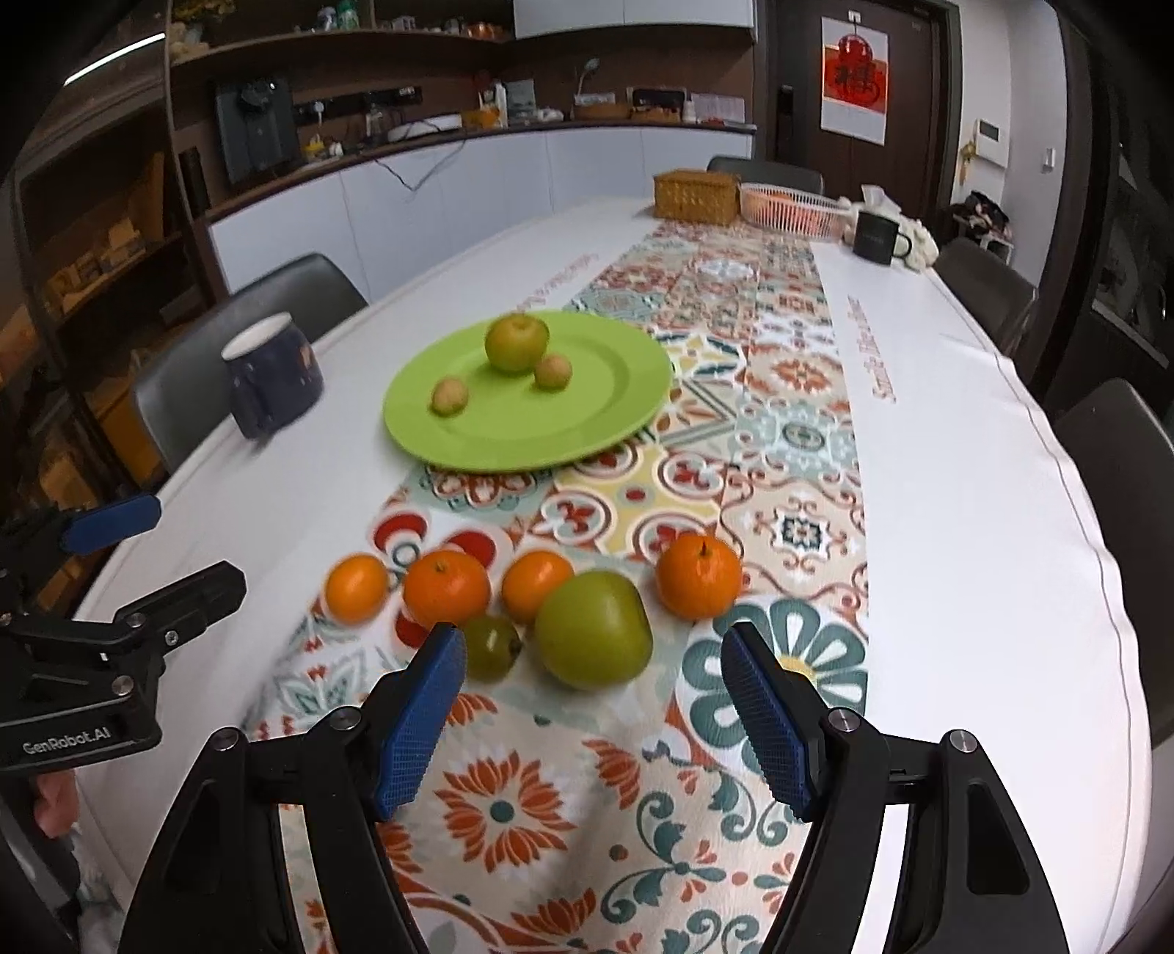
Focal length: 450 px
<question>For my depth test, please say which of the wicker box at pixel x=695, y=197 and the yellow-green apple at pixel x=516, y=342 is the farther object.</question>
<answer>The wicker box is further.</answer>
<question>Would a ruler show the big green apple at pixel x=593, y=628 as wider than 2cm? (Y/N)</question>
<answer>Y</answer>
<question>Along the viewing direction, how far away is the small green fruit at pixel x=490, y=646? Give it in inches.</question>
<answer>It's about 7.1in away.</answer>
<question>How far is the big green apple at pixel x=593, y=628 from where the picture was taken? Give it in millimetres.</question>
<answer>That's 161mm.</answer>
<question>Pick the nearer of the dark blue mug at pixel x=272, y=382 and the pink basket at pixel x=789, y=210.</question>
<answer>That's the dark blue mug.</answer>
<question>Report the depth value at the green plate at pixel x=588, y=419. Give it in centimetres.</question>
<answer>About 30.5cm.</answer>
